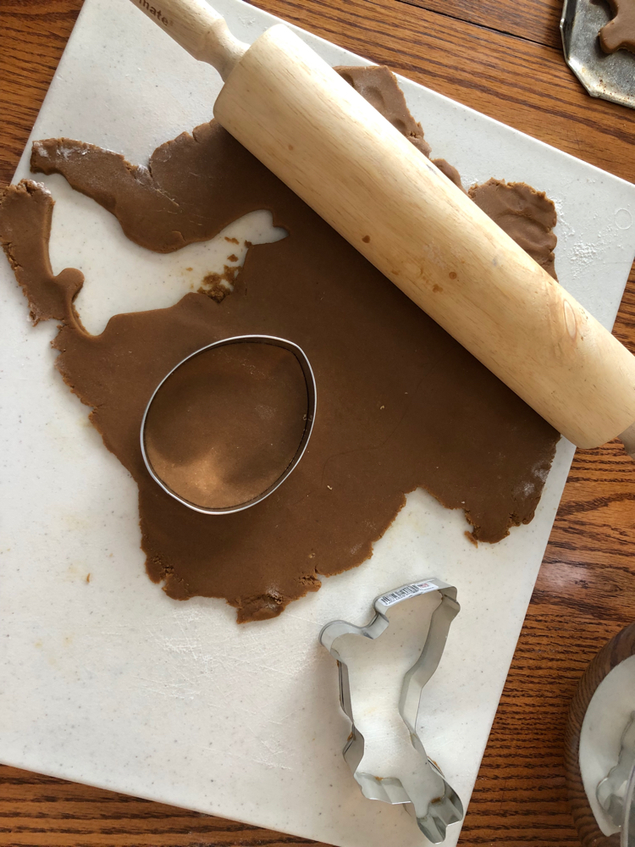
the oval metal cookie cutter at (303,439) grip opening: 7.2cm
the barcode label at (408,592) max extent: 2.8cm
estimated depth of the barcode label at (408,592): 39.1cm
